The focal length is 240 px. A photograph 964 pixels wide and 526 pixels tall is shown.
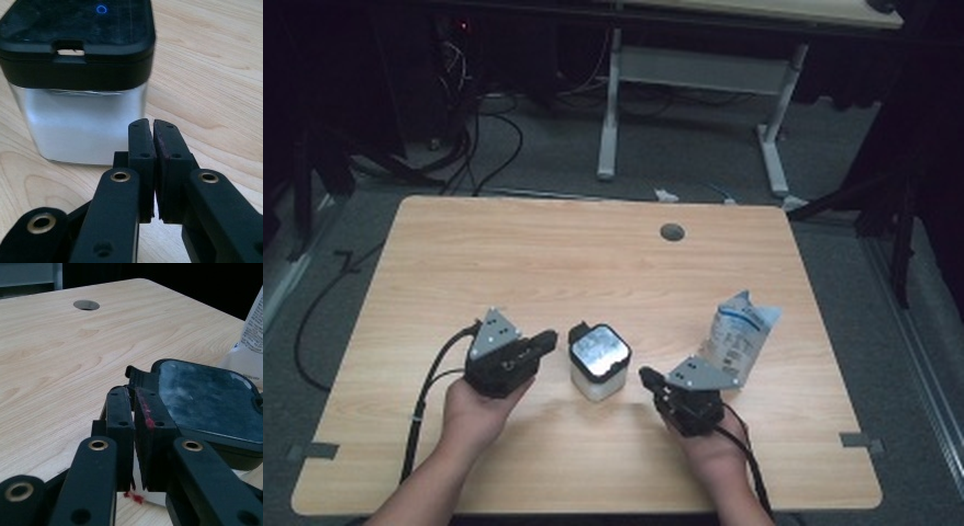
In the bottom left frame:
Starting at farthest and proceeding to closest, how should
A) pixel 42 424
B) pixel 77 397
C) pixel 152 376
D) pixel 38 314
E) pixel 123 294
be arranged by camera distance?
pixel 123 294, pixel 38 314, pixel 77 397, pixel 42 424, pixel 152 376

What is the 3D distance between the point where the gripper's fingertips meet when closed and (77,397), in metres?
0.152

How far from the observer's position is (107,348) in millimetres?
338

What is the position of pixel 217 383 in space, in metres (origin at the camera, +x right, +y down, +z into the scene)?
(0.060, -0.008, 0.174)

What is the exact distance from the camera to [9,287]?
143.0 cm

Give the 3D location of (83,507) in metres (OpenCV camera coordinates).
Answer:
(-0.010, 0.023, 0.048)

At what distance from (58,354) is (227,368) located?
0.221m

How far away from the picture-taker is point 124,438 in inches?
3.09

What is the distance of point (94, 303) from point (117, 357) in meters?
0.187

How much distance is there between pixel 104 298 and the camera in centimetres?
47.8

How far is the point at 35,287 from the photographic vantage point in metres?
1.535

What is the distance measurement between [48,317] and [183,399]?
31.3 cm

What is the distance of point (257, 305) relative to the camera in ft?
0.913

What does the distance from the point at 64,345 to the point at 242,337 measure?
8.97 inches

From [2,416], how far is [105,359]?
150 millimetres

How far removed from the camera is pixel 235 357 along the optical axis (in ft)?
1.017

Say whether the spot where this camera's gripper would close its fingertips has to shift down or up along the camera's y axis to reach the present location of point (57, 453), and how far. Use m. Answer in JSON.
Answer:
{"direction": "down", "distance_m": 0.043}

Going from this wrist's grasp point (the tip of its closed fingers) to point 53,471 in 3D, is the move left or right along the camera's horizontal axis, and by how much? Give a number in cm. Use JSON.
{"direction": "left", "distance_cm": 6.1}

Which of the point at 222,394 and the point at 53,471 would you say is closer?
the point at 222,394

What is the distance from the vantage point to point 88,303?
0.450m

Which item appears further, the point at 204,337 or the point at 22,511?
the point at 204,337

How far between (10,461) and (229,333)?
41.4cm

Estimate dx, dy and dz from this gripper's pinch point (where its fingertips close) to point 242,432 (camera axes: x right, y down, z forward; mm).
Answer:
(64, 14, 27)

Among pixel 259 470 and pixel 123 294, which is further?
pixel 123 294

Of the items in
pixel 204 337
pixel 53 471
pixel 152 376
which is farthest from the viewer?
pixel 204 337

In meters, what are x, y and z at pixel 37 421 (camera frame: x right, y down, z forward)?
(-0.090, 0.026, 0.221)

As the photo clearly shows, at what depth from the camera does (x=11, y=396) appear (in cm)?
23.8
